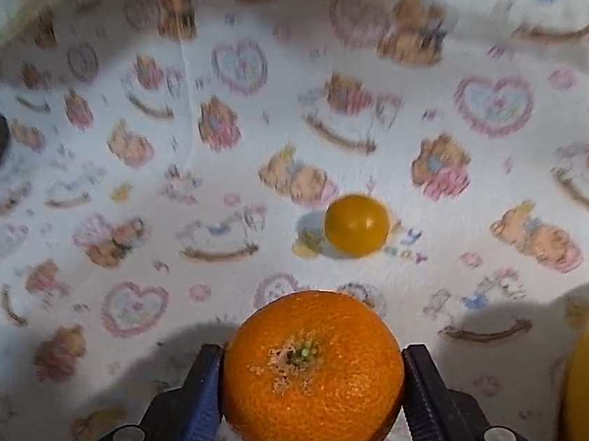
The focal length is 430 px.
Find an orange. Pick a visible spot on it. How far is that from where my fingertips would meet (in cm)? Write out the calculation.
Where the fingertips would meet: pixel (317, 361), depth ≈ 12.9 cm
Orange: pixel (312, 381), depth ≈ 9.5 cm
Ahead = object depth - fingertip depth = 9.5 - 12.9 = -3.4 cm
Right of the fingertips ≈ -0.2 cm
Down from the fingertips ≈ -0.5 cm
Distance = √(ahead² + right² + down²) = √((-3.4)² + (-0.2)² + (-0.5)²) = 3.4 cm
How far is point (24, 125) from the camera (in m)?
0.310
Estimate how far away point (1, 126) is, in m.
0.094
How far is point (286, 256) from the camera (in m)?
0.208
